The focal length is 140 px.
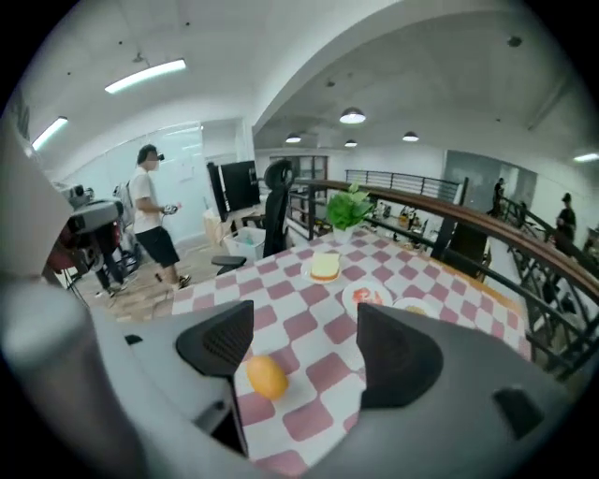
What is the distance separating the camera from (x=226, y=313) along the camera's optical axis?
0.062 m

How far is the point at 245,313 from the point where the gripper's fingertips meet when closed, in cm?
4.1

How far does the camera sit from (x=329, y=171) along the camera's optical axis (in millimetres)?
6802

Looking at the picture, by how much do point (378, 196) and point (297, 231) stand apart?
5.067 ft

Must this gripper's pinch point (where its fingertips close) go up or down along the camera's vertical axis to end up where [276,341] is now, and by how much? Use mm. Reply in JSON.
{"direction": "down", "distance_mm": 215}

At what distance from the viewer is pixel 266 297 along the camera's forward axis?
43.1 cm

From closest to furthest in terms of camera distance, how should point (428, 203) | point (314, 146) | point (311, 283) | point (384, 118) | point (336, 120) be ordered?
point (311, 283) < point (428, 203) < point (384, 118) < point (336, 120) < point (314, 146)

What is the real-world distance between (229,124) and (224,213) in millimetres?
3050

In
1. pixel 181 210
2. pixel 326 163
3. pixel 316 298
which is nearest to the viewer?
pixel 316 298

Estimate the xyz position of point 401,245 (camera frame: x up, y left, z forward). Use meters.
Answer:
(-0.054, -0.505, 0.646)

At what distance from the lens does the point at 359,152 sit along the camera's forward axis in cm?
571.3

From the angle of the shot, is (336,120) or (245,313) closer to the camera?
(245,313)

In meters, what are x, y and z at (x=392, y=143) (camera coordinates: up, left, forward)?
(3.529, -3.423, 4.334)

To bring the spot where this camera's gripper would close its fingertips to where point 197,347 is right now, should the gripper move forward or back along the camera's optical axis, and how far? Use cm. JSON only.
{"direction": "back", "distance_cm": 7.1}

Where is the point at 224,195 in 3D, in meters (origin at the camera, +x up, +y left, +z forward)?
(0.325, 0.658, 1.057)

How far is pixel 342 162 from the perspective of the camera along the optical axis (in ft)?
21.917

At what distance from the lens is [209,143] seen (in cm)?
254.7

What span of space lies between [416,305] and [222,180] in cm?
156.5

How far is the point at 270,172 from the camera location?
72.6cm

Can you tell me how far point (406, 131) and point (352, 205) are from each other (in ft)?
18.482

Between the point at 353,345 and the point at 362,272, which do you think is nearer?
the point at 353,345

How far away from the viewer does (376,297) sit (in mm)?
390

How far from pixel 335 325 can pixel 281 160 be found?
2.632 ft

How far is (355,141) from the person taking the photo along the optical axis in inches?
203.26

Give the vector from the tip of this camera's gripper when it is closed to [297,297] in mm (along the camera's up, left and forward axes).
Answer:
(-145, 14, 323)

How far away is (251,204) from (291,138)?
437.4 centimetres

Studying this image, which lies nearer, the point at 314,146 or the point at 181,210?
the point at 181,210
